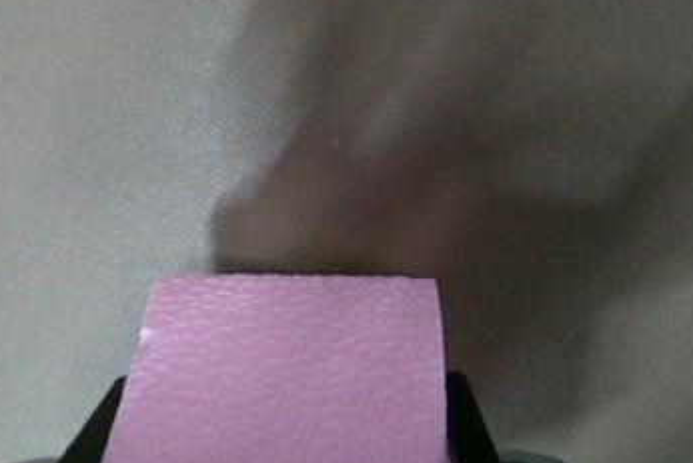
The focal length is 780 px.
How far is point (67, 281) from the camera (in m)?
0.192
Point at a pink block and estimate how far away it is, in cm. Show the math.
Position in the image: (283, 403)
Edge pixels: (121, 405), (444, 400)
Apparent span = sqrt((444 - 121)**2 + (405 - 400)**2) = 323 px
True span ~ 5.4 cm
Distance from the camera = focal length * true span / apparent span = 780 * 5.4 / 323 = 13.0 cm
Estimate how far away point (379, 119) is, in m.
0.151
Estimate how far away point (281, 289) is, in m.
0.156
